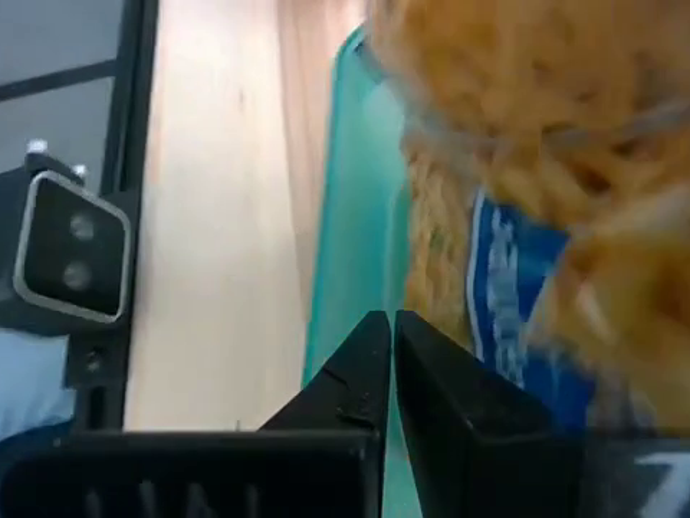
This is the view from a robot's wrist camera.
distance camera to the point at 370,338: 90 mm
depth to the point at 500,151: 82 mm
z offset the point at 178,400 from the point at 686,321: 106 mm
the point at 647,151 depth (from camera): 66 mm
depth to the point at 595,210: 70 mm
viewer distance to the point at 71,382: 173 mm
